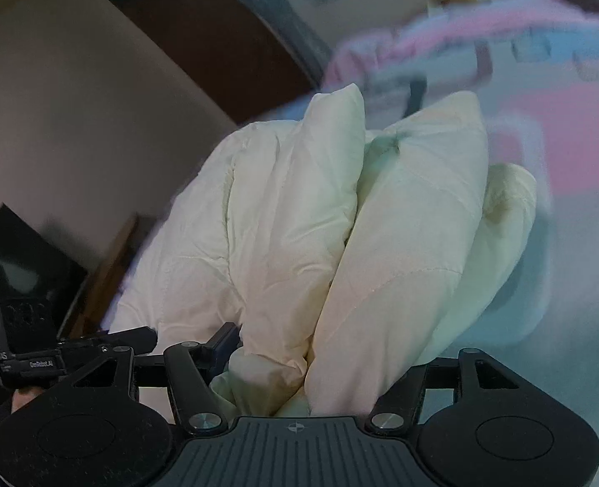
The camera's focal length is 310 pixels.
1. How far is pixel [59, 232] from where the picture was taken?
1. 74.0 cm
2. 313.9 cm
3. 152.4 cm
3
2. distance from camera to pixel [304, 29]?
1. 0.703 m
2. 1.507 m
2
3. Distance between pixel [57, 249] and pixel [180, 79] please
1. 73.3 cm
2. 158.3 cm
2
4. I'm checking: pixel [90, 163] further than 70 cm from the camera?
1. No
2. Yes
2
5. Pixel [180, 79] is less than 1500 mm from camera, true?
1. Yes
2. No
2
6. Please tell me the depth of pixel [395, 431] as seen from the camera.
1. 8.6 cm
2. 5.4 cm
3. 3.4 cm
2
